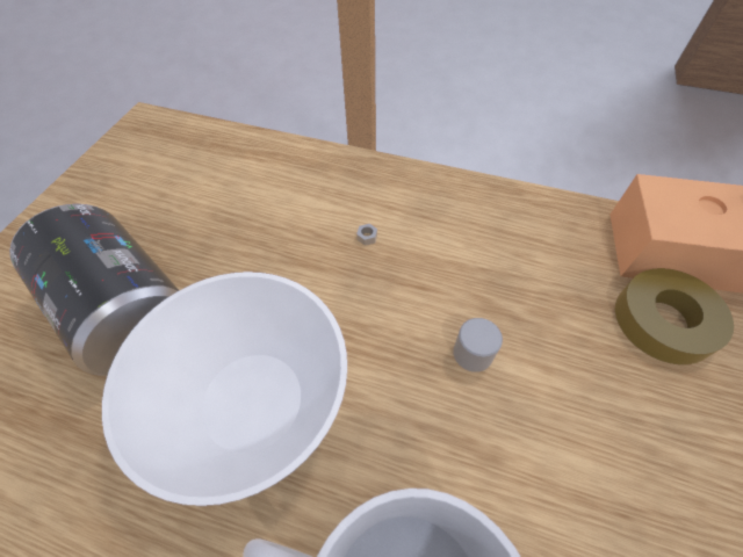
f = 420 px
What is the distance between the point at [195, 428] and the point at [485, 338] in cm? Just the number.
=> 19.7
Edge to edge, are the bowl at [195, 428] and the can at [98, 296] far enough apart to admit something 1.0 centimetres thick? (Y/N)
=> N.
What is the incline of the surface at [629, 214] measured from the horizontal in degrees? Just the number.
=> 90
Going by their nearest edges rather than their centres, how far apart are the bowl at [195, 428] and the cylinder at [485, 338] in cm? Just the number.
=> 8.1
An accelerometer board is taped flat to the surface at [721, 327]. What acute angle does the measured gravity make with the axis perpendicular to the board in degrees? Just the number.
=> 0
